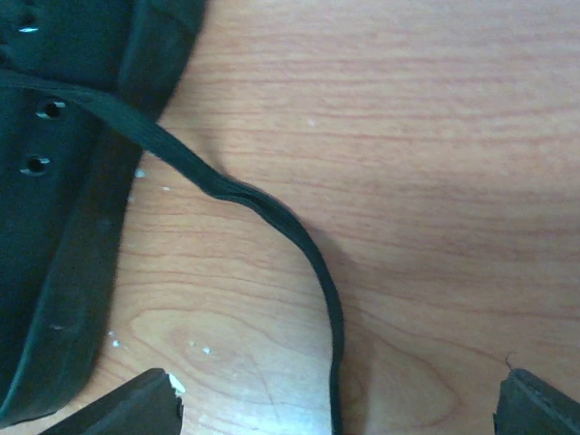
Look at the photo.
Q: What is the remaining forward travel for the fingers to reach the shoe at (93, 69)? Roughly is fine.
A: 8 centimeters
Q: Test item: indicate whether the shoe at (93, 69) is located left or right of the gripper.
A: left
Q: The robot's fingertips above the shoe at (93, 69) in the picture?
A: no
